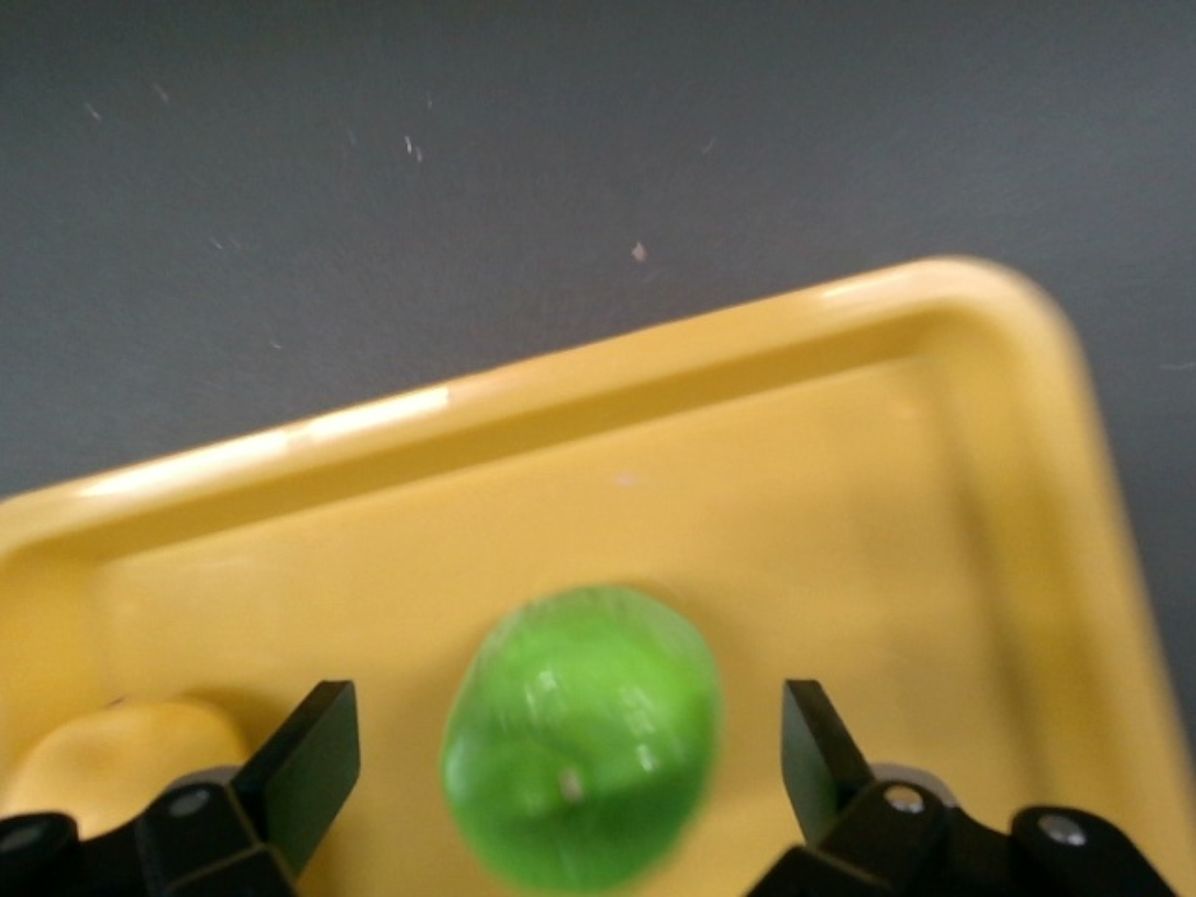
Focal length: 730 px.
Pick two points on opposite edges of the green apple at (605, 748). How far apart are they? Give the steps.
Actual size ≈ 6.9 cm
Edge pixels: (460, 691), (703, 788)
Size in the image = √((703 - 460)² + (788 - 691)²) = 262 px
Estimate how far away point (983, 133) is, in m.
0.24
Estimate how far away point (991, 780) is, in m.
0.23
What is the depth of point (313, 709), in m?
0.14
